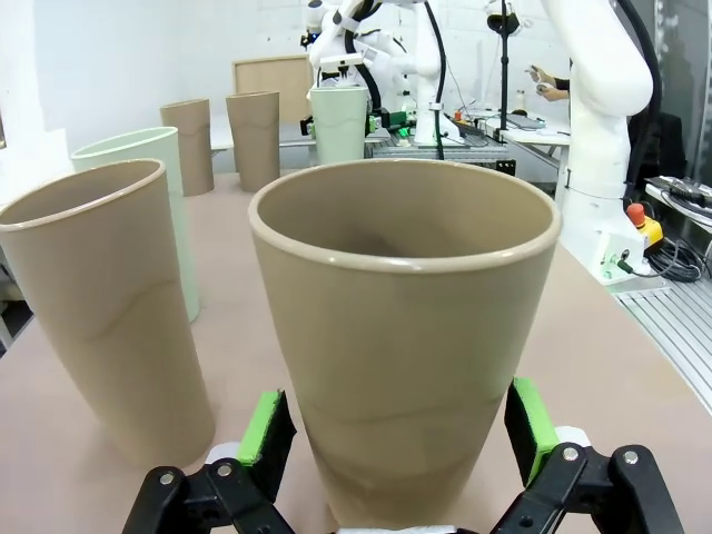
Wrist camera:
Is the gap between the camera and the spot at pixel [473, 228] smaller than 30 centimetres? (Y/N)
Y
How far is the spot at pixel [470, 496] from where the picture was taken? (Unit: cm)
18.7 centimetres
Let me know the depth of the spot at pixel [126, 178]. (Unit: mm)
183 millimetres
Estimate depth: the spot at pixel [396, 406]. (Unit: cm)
9.2 centimetres
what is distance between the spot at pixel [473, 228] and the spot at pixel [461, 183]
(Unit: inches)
0.6 inches
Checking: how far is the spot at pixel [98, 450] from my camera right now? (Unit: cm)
20.6 centimetres
